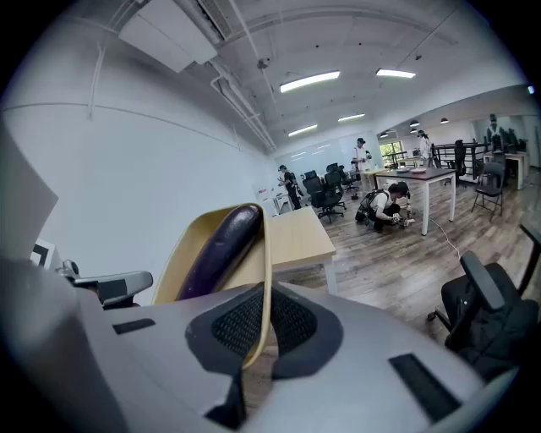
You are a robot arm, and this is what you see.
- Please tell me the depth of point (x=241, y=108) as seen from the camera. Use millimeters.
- 1868 millimeters
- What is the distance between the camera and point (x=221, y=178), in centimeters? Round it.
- 158 centimeters
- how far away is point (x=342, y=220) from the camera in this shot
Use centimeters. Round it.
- 232 centimeters
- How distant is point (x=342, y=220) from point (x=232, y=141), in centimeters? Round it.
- 265 centimeters
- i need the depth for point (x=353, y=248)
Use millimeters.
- 1474 millimeters
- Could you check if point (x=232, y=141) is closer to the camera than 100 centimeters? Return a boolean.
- False
